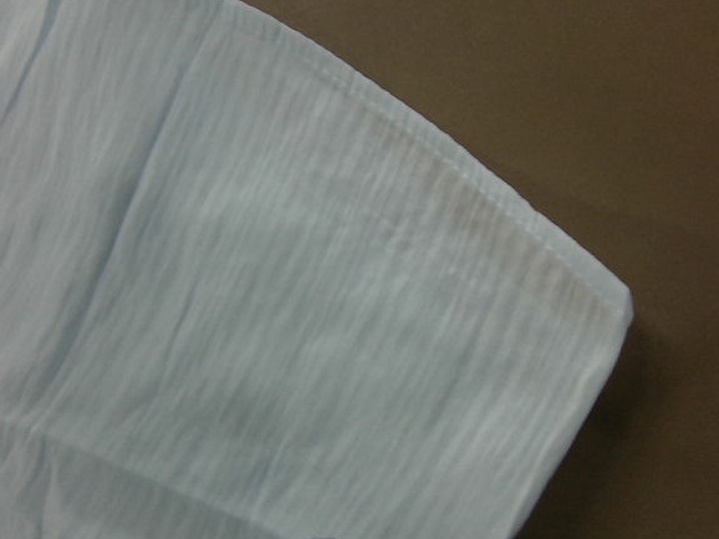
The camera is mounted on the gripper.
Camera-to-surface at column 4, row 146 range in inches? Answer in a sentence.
The surface at column 4, row 146 is at a depth of 8.2 inches.
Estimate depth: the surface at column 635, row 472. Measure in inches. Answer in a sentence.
In this image, the depth of the surface at column 635, row 472 is roughly 6.0 inches.
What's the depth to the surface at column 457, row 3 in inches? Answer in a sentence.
In camera coordinates, the surface at column 457, row 3 has a depth of 7.1 inches.
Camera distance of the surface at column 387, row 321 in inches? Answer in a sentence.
From the viewpoint of this photo, the surface at column 387, row 321 is 6.7 inches away.
